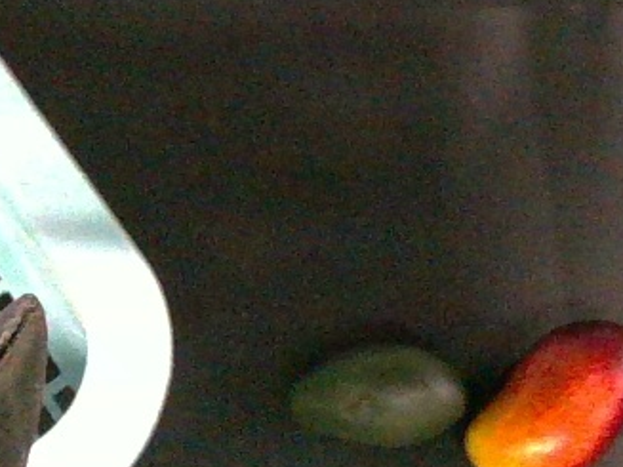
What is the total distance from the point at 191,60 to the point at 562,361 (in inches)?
14.45

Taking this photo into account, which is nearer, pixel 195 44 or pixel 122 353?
pixel 122 353

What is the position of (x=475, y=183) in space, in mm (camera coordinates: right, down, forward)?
(118, -37, 551)

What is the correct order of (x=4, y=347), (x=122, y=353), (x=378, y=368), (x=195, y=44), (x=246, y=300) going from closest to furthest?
1. (x=4, y=347)
2. (x=122, y=353)
3. (x=378, y=368)
4. (x=246, y=300)
5. (x=195, y=44)

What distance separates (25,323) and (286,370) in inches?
15.56

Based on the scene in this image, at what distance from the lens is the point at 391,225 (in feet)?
1.75

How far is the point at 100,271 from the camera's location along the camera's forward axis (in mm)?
169

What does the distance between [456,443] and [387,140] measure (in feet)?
0.74

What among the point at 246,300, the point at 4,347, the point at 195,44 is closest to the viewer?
the point at 4,347

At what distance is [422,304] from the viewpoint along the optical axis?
50.0 cm

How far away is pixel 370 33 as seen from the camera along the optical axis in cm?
62.5

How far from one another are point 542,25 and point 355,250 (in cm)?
26.8

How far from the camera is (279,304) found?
50.2 cm

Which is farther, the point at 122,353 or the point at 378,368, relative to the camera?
the point at 378,368

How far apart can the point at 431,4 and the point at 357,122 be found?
0.14 metres

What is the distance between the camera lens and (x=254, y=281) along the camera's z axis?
0.51 metres

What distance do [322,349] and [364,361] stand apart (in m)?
0.05

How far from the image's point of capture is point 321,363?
481 millimetres

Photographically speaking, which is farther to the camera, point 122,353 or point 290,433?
point 290,433

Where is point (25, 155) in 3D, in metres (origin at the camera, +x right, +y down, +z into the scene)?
(-0.067, -0.018, 0.176)

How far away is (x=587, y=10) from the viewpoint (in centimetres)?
63.3

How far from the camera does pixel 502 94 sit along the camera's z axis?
1.940 ft

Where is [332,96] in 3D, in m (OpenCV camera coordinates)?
(0.016, -0.109, 0.593)
